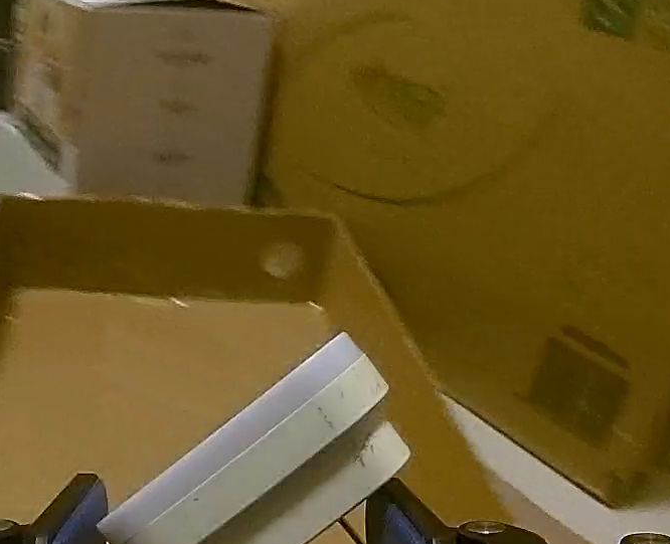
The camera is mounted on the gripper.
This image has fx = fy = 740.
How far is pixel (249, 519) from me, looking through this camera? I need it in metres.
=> Approximately 0.118 metres.
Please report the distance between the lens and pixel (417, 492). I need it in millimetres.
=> Approximately 326 millimetres.
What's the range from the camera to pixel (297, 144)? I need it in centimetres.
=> Approximately 49.3 centimetres.
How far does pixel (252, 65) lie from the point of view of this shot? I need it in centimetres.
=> Approximately 47.8 centimetres.
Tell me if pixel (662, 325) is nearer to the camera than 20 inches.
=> Yes.
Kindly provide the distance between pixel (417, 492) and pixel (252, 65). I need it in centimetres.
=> Approximately 29.2 centimetres.
